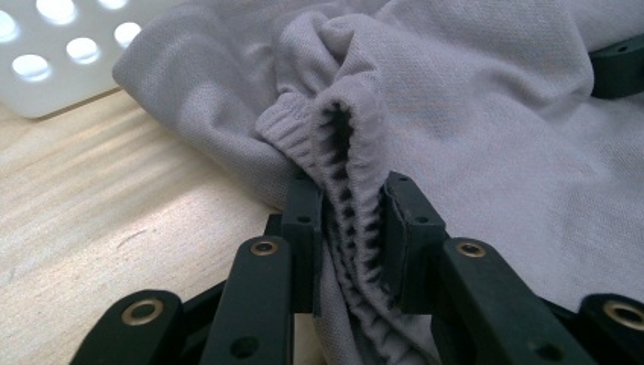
| the ribbed elastic hem @ column 345, row 190 z-depth | 0.09 m |
| depth of the spot at column 18, row 75 | 0.10 m |
| depth at the spot at column 476, row 145 | 0.11 m |
| the spot at column 483, row 192 observed depth | 0.11 m |
| camera range to the spot at column 351, row 259 | 0.09 m |
| the spot at column 538, row 254 or the spot at column 573, row 17 in front | The spot at column 538, row 254 |
| camera-to-spot at column 76, row 183 distance | 0.11 m |
| distance between the spot at column 351, row 259 and the ribbed elastic hem @ column 345, row 190 | 0.02 m |
